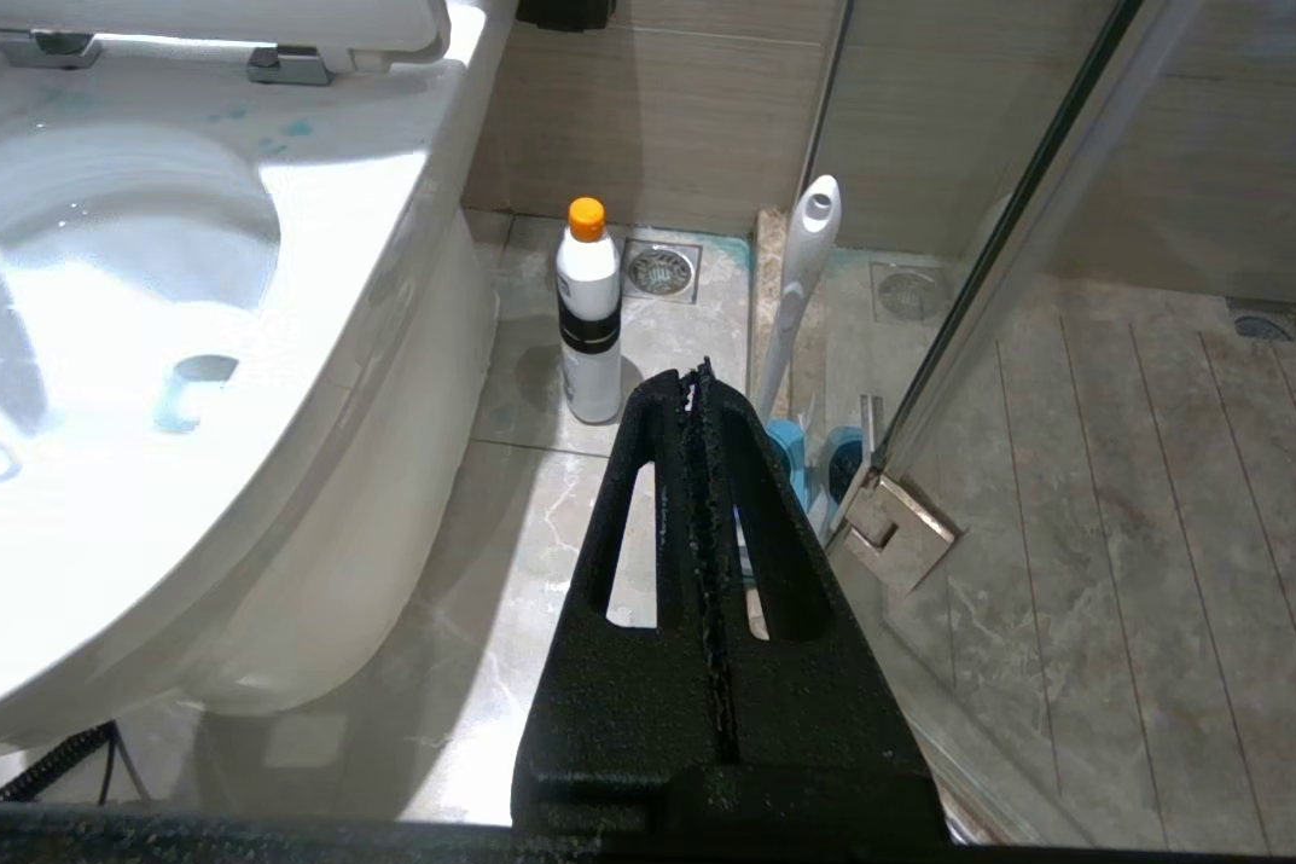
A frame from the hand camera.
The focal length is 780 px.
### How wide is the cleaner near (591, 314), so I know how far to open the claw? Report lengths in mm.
It's about 61 millimeters across.

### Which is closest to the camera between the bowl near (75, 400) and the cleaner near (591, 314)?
The bowl is closer to the camera.

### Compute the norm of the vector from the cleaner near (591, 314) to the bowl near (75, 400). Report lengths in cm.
43.2 centimeters or so.

